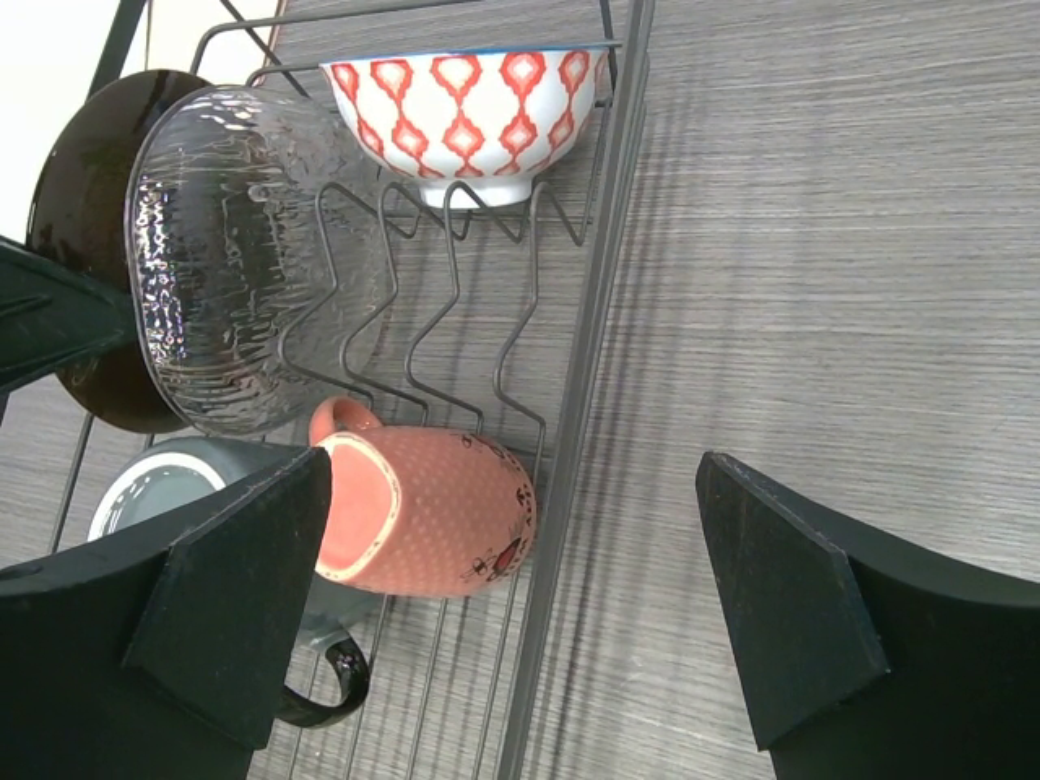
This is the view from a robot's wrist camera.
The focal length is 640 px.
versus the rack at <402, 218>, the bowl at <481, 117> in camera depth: closer
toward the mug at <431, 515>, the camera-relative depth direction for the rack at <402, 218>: closer
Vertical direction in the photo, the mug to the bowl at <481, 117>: up.
